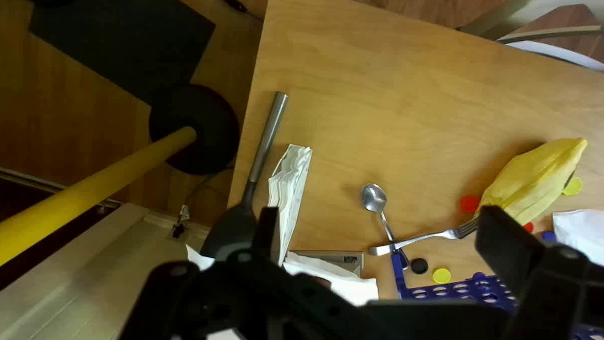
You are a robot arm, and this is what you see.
how much farther is the spot at pixel column 114, row 108 compared to the spot at pixel column 269, row 34
I need it in feet. Roughly is fine. Don't use digits.

Four feet

Could you estimate how far the spot at pixel column 137, row 164 is from the camera (feet)? Roughly is fine. Don't use digits.

Four feet

So is the spot at pixel column 48, row 47 further from the camera than 4.1 feet, would you say? Write 1 for yes and 0 for no.

1

distance camera the spot at pixel column 578, row 208
I need it in feet. Roughly is fine. Don't use digits.

Two feet

Please tell me whether the spot at pixel column 84, row 55 or the spot at pixel column 326, row 316 is farther from the camera.

The spot at pixel column 84, row 55

